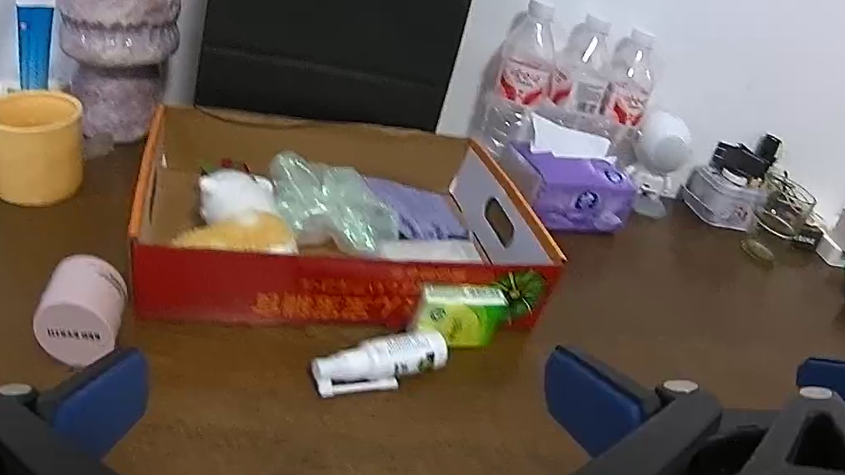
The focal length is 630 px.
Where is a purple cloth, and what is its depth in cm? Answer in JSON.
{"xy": [426, 215], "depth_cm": 59.5}
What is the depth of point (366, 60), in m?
0.605
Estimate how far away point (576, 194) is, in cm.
64.3
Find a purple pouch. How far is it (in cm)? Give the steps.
Position in the image: (574, 192)
Edge pixels: (562, 231), (576, 159)
Apparent size = √((576 − 562)² + (231 − 159)²) = 73 px
True size ≈ 8.0 cm
Distance from the camera = focal length × true size ÷ apparent size = 630 × 8.0 ÷ 73 = 69.0 cm
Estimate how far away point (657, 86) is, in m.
0.761
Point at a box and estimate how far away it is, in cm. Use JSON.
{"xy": [175, 283], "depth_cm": 41.1}
